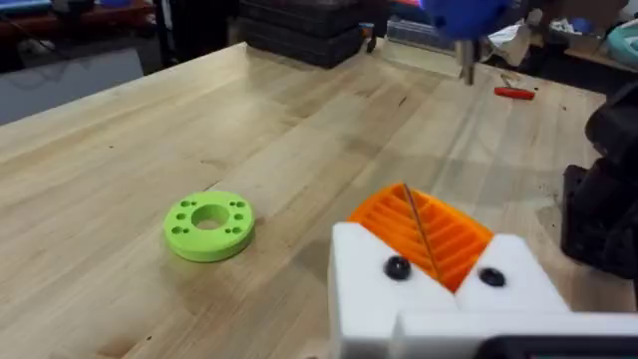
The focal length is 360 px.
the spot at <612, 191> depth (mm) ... 393
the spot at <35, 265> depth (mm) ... 332
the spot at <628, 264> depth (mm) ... 373
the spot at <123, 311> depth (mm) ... 304
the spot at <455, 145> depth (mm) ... 570
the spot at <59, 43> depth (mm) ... 1284
